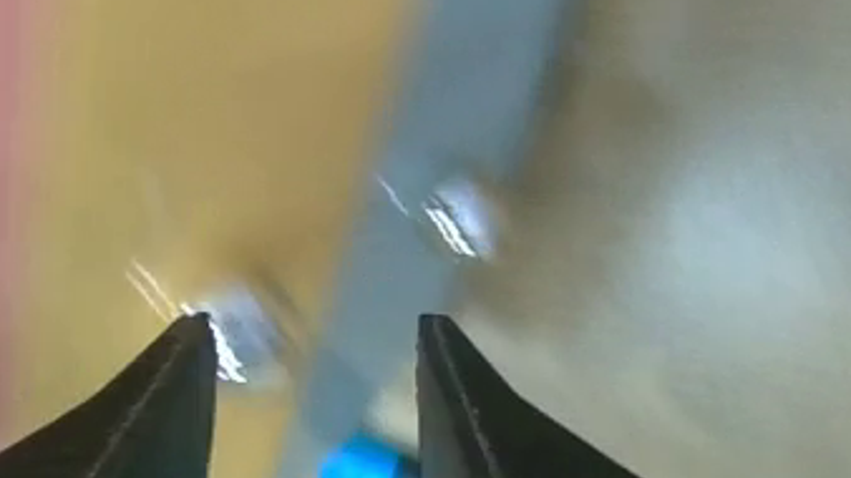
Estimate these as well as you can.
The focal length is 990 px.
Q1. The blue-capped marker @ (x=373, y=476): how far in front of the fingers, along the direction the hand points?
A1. 6.8 centimetres.

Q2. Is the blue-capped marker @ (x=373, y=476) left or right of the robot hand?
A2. Right.

